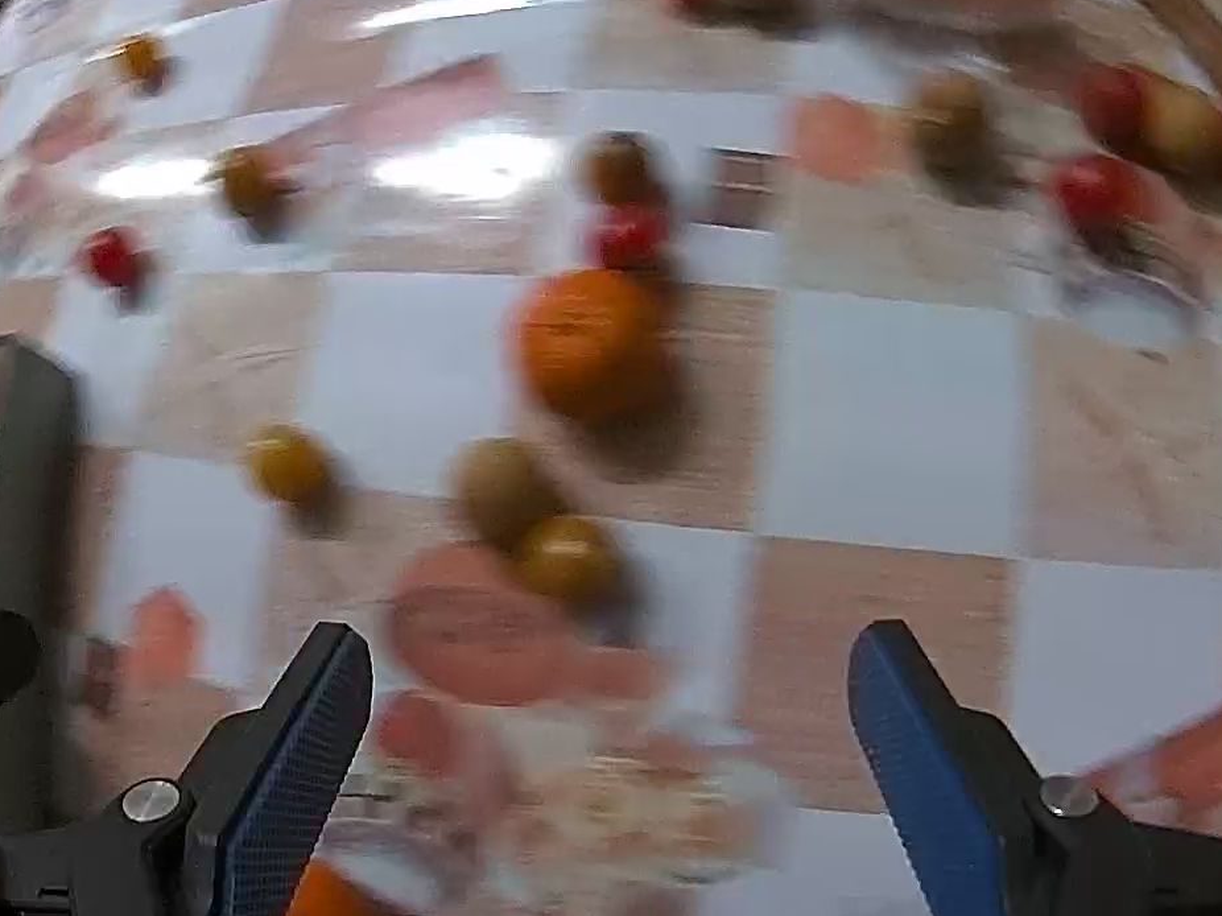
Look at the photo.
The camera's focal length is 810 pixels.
Question: In 'from the camera, the red tomato located at (1092, 190) is on the ___ of the brown fruit located at (506, 494)', which option is incorrect, left or right?
Answer: left

Question: To slide the red tomato located at (1092, 190) toward the centre of the photo, which side of it should you push on, left or right?
Answer: right

Question: Turn this picture upside down. Is the curved wooden strip then on the left or right of the brown fruit located at (506, 494)?
Answer: left

Question: If you swept your eyes up from the bottom edge of the picture, which of the curved wooden strip or the brown fruit located at (506, 494) would you come to first?
Answer: the brown fruit

Question: If the robot collected items in top-down order as shown in the photo, which of the red tomato located at (1092, 190) or the curved wooden strip would be collected later?
Answer: the red tomato

Question: Is the curved wooden strip most distant from the right or left edge of the photo?
Answer: left

